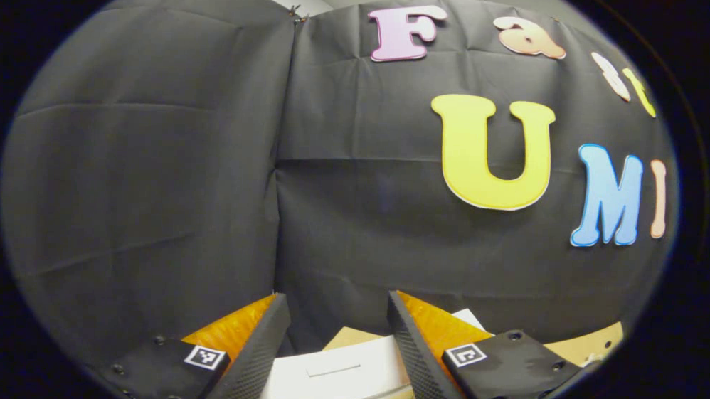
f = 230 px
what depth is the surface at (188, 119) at 0.461m
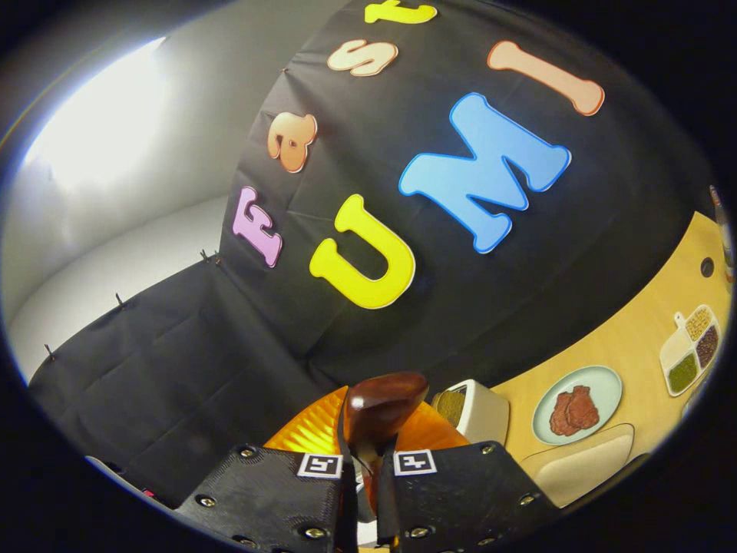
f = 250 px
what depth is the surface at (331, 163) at 0.624m
